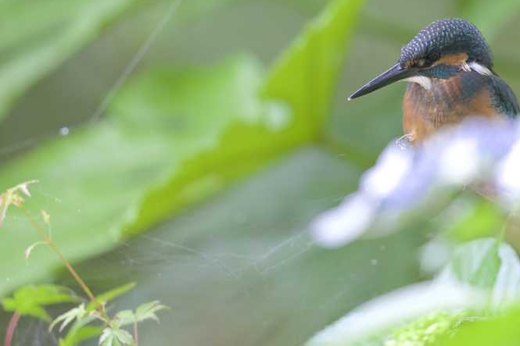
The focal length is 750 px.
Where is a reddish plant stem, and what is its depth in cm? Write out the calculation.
Location: (66, 264)
Endpoints: (19, 203), (110, 322)
Span in the image = sqrt((110 - 19)^2 + (322 - 203)^2) = 150 px
Real span ≈ 5.9 cm
Depth = focal length * real span / span in the image = 750 * 5.9 / 150 = 29.5 cm
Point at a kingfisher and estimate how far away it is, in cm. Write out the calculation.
Location: (446, 80)
Endpoints: (348, 98), (505, 82)
Span in the image = sqrt((505 - 348)^2 + (98 - 82)^2) = 158 px
Real span ≈ 4.8 cm
Depth = focal length * real span / span in the image = 750 * 4.8 / 158 = 22.8 cm
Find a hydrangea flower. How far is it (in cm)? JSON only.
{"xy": [474, 162], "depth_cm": 22.2}
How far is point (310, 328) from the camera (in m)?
0.253
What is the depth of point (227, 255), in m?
0.278
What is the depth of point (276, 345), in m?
0.260
